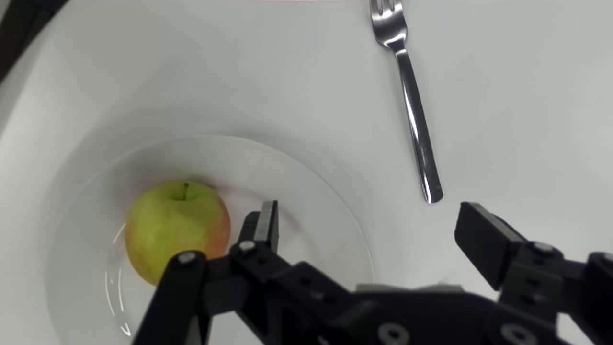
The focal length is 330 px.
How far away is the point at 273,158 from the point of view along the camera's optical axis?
0.24 meters

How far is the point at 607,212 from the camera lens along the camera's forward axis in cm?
28.7

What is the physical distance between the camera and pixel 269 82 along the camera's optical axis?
254mm

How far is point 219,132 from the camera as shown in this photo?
262 millimetres

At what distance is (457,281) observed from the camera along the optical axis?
0.962ft

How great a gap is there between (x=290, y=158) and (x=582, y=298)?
0.17 m

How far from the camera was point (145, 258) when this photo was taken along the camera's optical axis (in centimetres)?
20.3

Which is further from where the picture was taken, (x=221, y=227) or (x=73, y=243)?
(x=73, y=243)

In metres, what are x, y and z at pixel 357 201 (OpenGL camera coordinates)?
(0.047, -0.025, -0.274)

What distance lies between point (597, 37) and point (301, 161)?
252mm

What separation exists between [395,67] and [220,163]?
0.15m

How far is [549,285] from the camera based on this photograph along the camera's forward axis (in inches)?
3.48

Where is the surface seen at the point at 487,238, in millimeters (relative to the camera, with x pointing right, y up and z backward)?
(76, -27, -133)

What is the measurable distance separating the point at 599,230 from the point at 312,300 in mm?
334

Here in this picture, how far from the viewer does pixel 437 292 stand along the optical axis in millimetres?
88

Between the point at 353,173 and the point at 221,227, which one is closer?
the point at 221,227

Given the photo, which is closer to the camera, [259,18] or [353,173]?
[259,18]

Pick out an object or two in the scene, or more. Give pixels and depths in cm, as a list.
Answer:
- silver fork (414, 108): 25.4 cm
